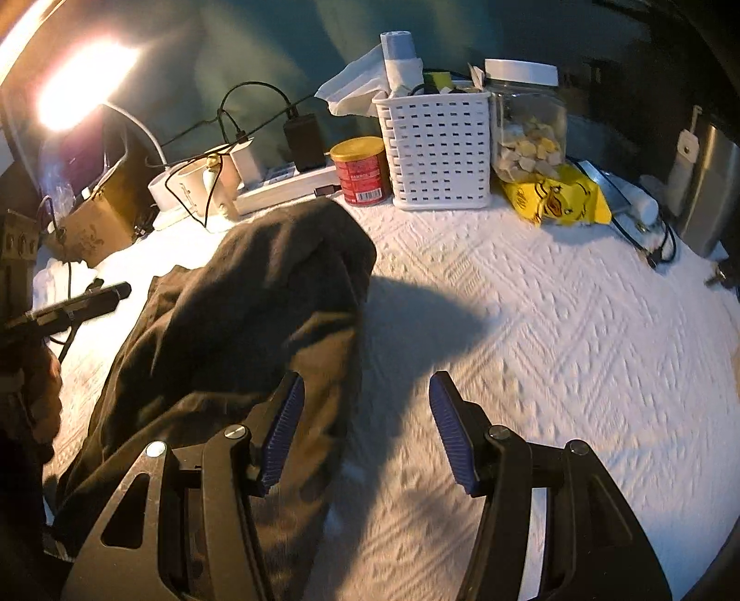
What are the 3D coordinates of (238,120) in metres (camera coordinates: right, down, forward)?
(-0.174, -0.247, 0.301)

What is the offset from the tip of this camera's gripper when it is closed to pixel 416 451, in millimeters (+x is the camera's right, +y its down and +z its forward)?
(25, 42, 4)

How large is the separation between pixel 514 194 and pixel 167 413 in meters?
0.33

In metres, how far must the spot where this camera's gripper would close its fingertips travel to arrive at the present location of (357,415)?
0.04

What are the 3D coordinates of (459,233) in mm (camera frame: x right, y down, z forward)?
(79, -59, 232)

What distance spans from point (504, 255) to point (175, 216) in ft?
1.54

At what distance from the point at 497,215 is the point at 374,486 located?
9.43 inches

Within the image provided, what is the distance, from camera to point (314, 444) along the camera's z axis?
0.412 ft

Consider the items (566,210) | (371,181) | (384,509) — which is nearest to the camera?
(384,509)

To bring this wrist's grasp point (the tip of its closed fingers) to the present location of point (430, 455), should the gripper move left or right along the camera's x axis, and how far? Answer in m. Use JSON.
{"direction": "right", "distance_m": 0.032}

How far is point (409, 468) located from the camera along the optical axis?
5.04 inches

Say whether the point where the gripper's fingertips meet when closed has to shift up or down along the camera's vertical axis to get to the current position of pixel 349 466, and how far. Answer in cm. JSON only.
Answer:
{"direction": "down", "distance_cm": 5.1}

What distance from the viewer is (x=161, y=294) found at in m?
0.22

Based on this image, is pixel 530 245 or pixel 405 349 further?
pixel 530 245

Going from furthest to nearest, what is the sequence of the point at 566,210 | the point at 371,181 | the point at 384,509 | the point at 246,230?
the point at 371,181 → the point at 566,210 → the point at 246,230 → the point at 384,509

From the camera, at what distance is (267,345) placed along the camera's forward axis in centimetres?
15.9

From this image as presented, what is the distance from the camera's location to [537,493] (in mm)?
102

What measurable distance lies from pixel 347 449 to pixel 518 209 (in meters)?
0.24

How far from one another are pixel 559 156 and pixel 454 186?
0.345 ft

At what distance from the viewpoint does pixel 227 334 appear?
0.16 meters

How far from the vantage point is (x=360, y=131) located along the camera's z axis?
12.36 inches

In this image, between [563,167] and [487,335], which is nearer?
[487,335]

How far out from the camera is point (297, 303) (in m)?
0.16

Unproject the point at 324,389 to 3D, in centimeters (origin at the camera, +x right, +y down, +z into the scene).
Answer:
(-2.2, 4.5, 14.1)

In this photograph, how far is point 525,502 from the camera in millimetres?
46

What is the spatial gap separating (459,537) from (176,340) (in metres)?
0.20

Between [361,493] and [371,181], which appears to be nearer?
[361,493]
